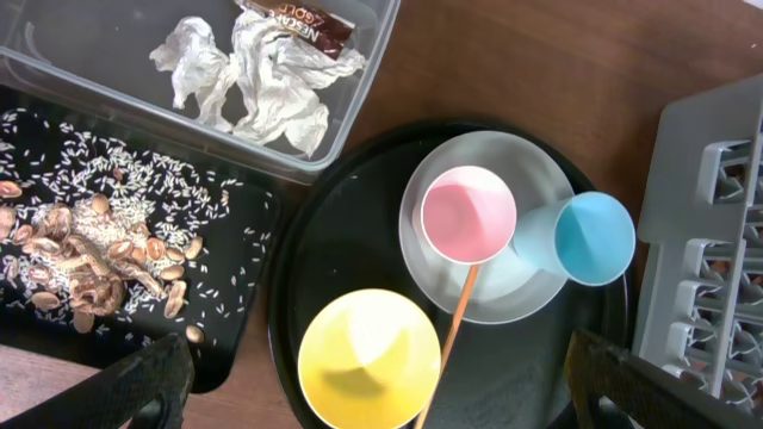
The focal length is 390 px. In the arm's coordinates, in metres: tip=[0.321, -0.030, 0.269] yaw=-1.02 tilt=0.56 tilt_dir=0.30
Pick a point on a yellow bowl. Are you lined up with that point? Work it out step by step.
Yellow bowl: pixel (370, 349)
Where the gripper would land: (335, 275)
Error right in the image ≈ 0.034 m
Error up in the image ≈ -0.068 m
Image right, in the arm's axes = (cos(yaw), sin(yaw)) = (cos(-1.02), sin(-1.02)) = (0.523, -0.852)
Image up, in the arm's axes = (-sin(yaw), cos(yaw)) = (0.852, 0.523)
Move = error right × image right + error up × image up = 0.034 × (0.523, -0.852) + (-0.068) × (0.852, 0.523) = (-0.040, -0.065) m
New position = tip + move = (0.321, -0.030) + (-0.040, -0.065) = (0.281, -0.095) m
Length of the move = √((-0.040)² + (-0.065)²) = 0.076 m
Lined up (within 0.02 m)? 0.076 ≥ 0.02, so no
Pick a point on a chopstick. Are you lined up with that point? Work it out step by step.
Chopstick: pixel (461, 303)
Where the gripper would land: (335, 275)
Error right in the image ≈ 0.115 m
Error up in the image ≈ -0.023 m
Image right, in the arm's axes = (cos(yaw), sin(yaw)) = (cos(-1.02), sin(-1.02)) = (0.523, -0.852)
Image up, in the arm's axes = (-sin(yaw), cos(yaw)) = (0.852, 0.523)
Move = error right × image right + error up × image up = 0.115 × (0.523, -0.852) + (-0.023) × (0.852, 0.523) = (0.041, -0.110) m
New position = tip + move = (0.321, -0.030) + (0.041, -0.110) = (0.362, -0.140) m
Length of the move = √(0.041² + (-0.110)²) = 0.117 m
Lined up (within 0.02 m)? 0.117 ≥ 0.02, so no
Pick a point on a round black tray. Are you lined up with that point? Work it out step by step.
Round black tray: pixel (502, 391)
Where the gripper would land: (335, 275)
Error right in the image ≈ 0.169 m
Error up in the image ≈ -0.114 m
Image right, in the arm's axes = (cos(yaw), sin(yaw)) = (cos(-1.02), sin(-1.02)) = (0.523, -0.852)
Image up, in the arm's axes = (-sin(yaw), cos(yaw)) = (0.852, 0.523)
Move = error right × image right + error up × image up = 0.169 × (0.523, -0.852) + (-0.114) × (0.852, 0.523) = (-0.009, -0.204) m
New position = tip + move = (0.321, -0.030) + (-0.009, -0.204) = (0.312, -0.234) m
Length of the move = √((-0.009)² + (-0.204)²) = 0.204 m
Lined up (within 0.02 m)? 0.204 ≥ 0.02, so no
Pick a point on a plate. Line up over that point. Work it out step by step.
Plate: pixel (515, 287)
Where the gripper would land: (335, 275)
Error right in the image ≈ 0.181 m
Error up in the image ≈ -0.011 m
Image right, in the arm's axes = (cos(yaw), sin(yaw)) = (cos(-1.02), sin(-1.02)) = (0.523, -0.852)
Image up, in the arm's axes = (-sin(yaw), cos(yaw)) = (0.852, 0.523)
Move = error right × image right + error up × image up = 0.181 × (0.523, -0.852) + (-0.011) × (0.852, 0.523) = (0.085, -0.160) m
New position = tip + move = (0.321, -0.030) + (0.085, -0.160) = (0.406, -0.190) m
Length of the move = √(0.085² + (-0.160)²) = 0.181 m
Already lined up (within 0.02 m)? 0.181 ≥ 0.02, so no
